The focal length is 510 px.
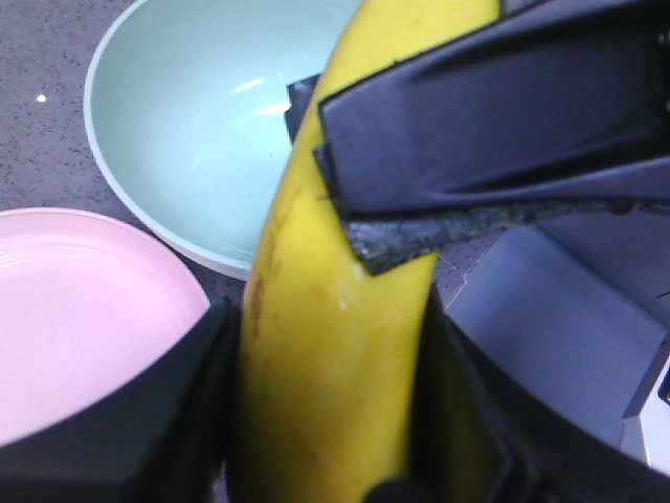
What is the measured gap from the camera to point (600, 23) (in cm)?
8.4

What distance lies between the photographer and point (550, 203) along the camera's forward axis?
0.295ft

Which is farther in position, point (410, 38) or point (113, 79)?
point (113, 79)

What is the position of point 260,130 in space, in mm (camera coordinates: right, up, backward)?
(-52, 67, -352)

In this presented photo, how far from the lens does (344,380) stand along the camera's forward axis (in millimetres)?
98

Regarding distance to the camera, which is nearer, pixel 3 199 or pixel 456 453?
pixel 456 453

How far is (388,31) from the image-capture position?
0.321 feet

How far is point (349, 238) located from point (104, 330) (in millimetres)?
238

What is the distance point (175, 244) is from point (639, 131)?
0.598 ft

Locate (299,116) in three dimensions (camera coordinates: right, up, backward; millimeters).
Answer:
(-8, 26, -121)

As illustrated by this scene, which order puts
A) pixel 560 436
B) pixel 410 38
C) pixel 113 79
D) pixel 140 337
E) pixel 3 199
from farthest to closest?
pixel 3 199 > pixel 140 337 > pixel 113 79 > pixel 410 38 > pixel 560 436

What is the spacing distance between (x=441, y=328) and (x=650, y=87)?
0.057 metres

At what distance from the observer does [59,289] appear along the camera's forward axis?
292mm

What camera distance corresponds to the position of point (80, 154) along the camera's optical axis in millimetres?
337

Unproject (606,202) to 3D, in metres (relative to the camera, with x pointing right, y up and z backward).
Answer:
(0.046, 0.004, -0.087)

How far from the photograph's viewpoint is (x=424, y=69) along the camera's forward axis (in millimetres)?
88

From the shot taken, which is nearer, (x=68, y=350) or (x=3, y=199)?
(x=68, y=350)

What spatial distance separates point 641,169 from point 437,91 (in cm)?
3.5

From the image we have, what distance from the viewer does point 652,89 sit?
8.4cm

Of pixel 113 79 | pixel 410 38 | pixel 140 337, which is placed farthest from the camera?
pixel 140 337

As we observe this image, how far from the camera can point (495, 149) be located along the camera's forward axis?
89 millimetres

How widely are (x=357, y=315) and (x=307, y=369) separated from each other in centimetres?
1.4

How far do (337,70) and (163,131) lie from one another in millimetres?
232
